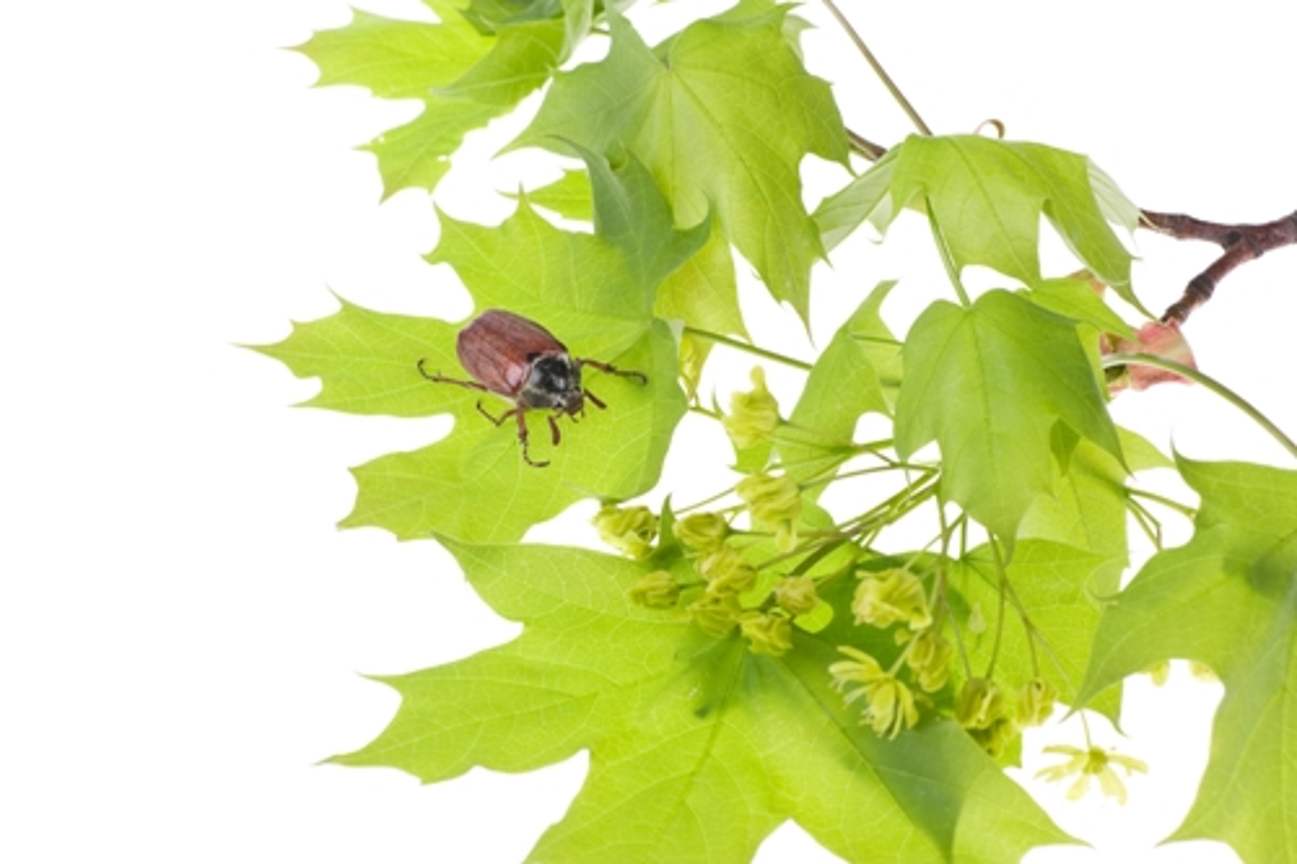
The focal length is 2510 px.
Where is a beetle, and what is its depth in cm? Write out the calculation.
Pixel: (525, 372)
Edge pixels: (455, 343), (605, 406)
Apparent size = √((605 − 455)² + (406 − 343)²) = 163 px
True size ≈ 2.5 cm
Depth = focal length × true size / apparent size = 2510 × 2.5 / 163 = 38.5 cm
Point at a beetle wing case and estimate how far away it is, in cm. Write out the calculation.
Pixel: (504, 348)
Edge pixels: (457, 354), (561, 343)
Apparent size = √((561 − 457)² + (354 − 343)²) = 105 px
True size ≈ 1.6 cm
Depth = focal length × true size / apparent size = 2510 × 1.6 / 105 = 38.2 cm
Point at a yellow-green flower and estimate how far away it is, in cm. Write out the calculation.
Pixel: (1090, 769)
Edge pixels: (1041, 769), (1147, 771)
Apparent size = √((1147 − 1041)² + (771 − 769)²) = 106 px
True size ≈ 1.5 cm
Depth = focal length × true size / apparent size = 2510 × 1.5 / 106 = 35.5 cm
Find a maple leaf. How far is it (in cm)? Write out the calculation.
Pixel: (686, 735)
Edge pixels: (385, 678), (1064, 839)
Apparent size = √((1064 − 385)² + (839 − 678)²) = 698 px
True size ≈ 9.8 cm
Depth = focal length × true size / apparent size = 2510 × 9.8 / 698 = 35.2 cm
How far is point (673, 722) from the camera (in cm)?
35.3
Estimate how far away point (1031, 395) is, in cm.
34.0
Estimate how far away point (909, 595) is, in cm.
33.4
